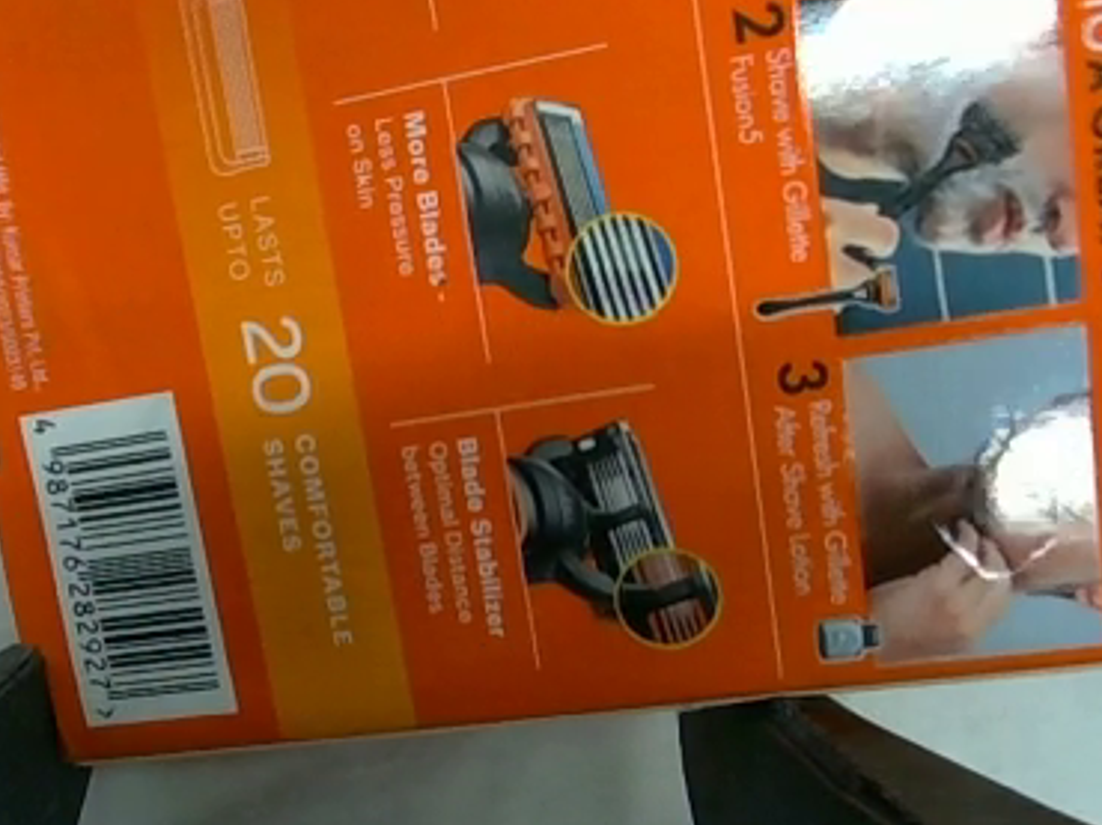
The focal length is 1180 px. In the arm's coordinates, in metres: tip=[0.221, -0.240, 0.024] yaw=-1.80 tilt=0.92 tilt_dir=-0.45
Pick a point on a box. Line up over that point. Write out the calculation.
Box: at (573, 248)
Where the gripper would land: (392, 648)
Offset right in the picture: about 0.006 m
Offset up in the picture: about 0.043 m
Picture right, in the arm's axes = (cos(yaw), sin(yaw)) = (cos(-1.80), sin(-1.80)) = (-0.227, -0.974)
Picture up, in the arm's axes = (-sin(yaw), cos(yaw)) = (0.974, -0.227)
Move = offset right * picture right + offset up * picture up = 0.006 * (-0.227, -0.974) + 0.043 * (0.974, -0.227) = (0.041, -0.016) m
New position = tip + move = (0.221, -0.240) + (0.041, -0.016) = (0.262, -0.256) m
Length of the move = sqrt(0.041^2 + (-0.016)^2) = 0.044 m
Lined up before moving (within 0.02 m)? 0.044 >= 0.02, so no
